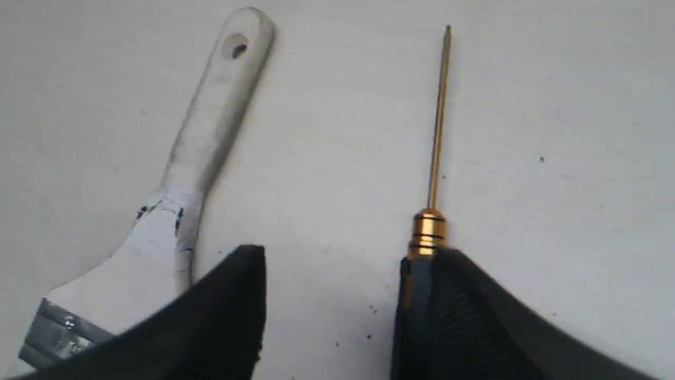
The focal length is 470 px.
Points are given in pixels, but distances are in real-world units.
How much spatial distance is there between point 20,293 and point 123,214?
0.070 m

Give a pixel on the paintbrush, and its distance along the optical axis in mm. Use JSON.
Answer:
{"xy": [205, 132], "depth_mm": 223}

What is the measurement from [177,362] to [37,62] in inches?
12.07

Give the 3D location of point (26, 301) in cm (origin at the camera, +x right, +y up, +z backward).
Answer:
(-16.0, -6.3, -24.3)

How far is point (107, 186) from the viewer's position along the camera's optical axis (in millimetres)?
250

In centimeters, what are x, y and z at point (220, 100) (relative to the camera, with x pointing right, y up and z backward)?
(-5.7, 3.8, -22.8)

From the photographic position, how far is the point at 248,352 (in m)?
0.107

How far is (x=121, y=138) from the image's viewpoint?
0.258 m

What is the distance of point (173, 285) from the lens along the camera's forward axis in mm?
208

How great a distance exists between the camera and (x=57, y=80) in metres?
0.289

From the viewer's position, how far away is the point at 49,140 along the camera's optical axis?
275 millimetres

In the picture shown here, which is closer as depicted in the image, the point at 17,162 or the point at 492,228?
the point at 492,228

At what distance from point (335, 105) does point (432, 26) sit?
0.190ft

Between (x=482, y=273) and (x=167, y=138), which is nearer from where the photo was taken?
(x=482, y=273)

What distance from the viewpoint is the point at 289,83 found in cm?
23.4

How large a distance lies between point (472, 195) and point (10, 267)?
0.795 ft

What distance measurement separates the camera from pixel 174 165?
22.1 centimetres

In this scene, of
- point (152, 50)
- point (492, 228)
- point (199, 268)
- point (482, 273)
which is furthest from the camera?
point (152, 50)
